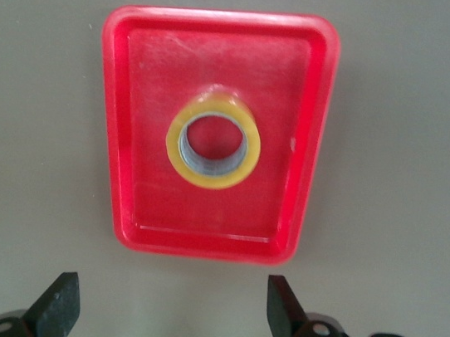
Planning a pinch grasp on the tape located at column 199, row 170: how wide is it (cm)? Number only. 11.3
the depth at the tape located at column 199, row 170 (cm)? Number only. 40.6
